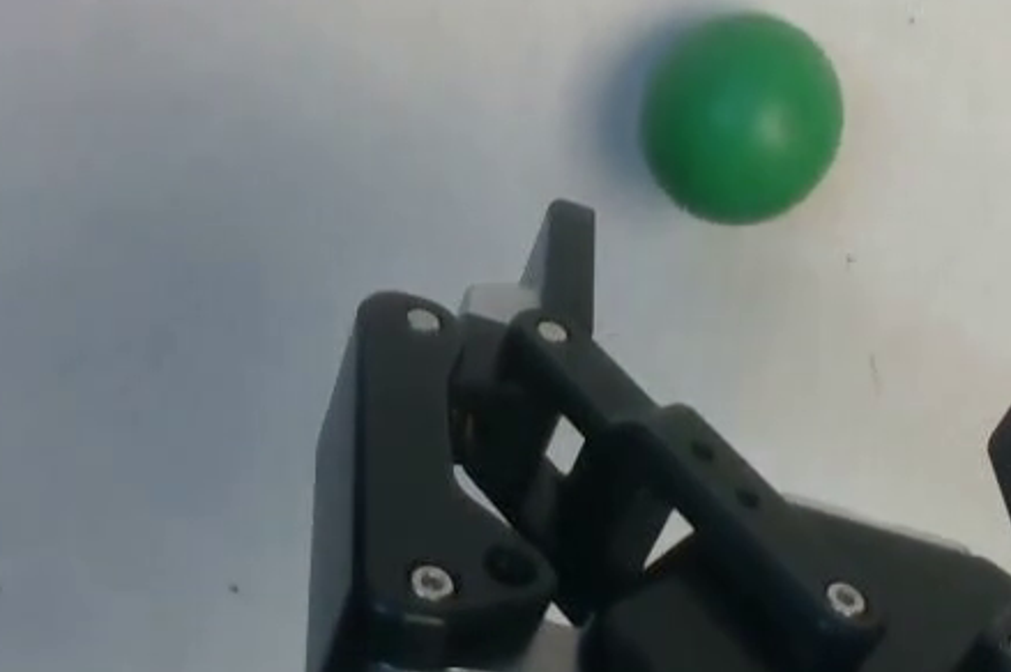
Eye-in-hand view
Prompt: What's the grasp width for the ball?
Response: 42 mm

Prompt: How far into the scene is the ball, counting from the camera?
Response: 284 mm

